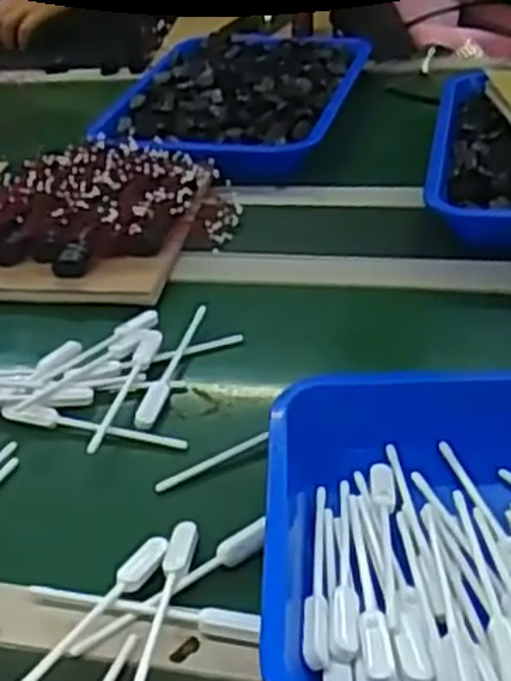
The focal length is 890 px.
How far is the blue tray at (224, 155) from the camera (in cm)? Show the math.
Opposite edges: (87, 135), (370, 47)
Actual size ≈ 35.4 cm
Size in the image = sqrt((370 - 87)^2 + (135 - 47)^2) = 296 px
Depth = focal length * actual size / size in the image = 890 * 35.4 / 296 = 106.4 cm
